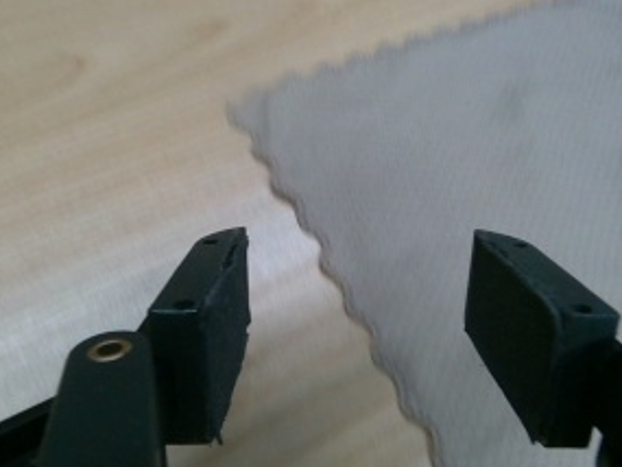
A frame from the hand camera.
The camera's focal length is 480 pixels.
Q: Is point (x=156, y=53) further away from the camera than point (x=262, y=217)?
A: yes
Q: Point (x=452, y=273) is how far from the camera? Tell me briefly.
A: About 13.5 centimetres.
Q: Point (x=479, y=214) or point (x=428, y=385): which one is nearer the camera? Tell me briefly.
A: Closer: point (x=428, y=385)
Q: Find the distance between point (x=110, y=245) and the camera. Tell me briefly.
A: That's 12.4 centimetres.
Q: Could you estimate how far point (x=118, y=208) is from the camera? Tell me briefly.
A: Roughly 12.9 centimetres.
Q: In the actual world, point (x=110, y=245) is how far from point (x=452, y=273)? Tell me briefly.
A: Close to 9.4 centimetres.
